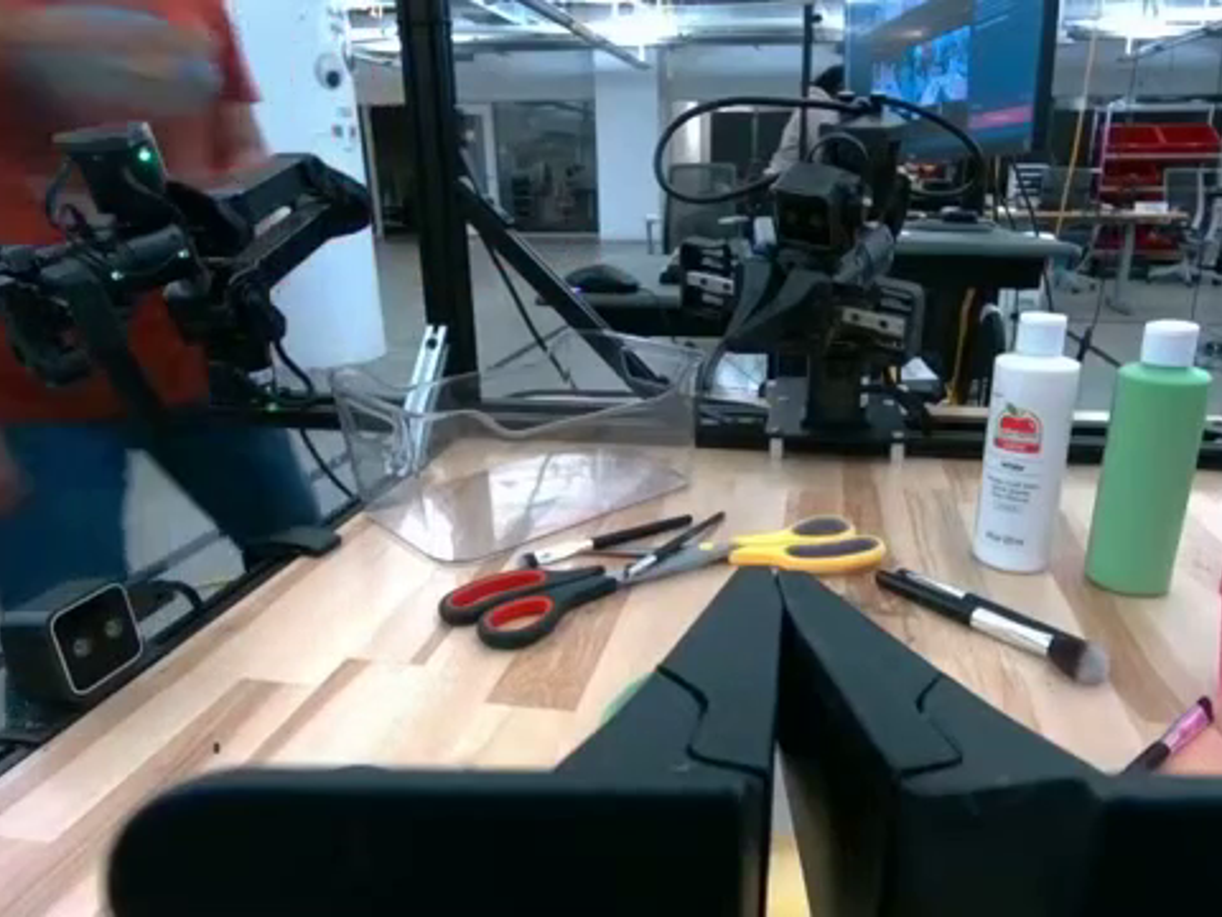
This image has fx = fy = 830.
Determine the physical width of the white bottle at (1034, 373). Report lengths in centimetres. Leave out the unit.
4.7
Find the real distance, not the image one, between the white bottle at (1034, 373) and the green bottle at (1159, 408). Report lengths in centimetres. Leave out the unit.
7.0
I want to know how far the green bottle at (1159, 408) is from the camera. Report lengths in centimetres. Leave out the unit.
46.8
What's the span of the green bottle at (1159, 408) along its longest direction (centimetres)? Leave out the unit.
16.5
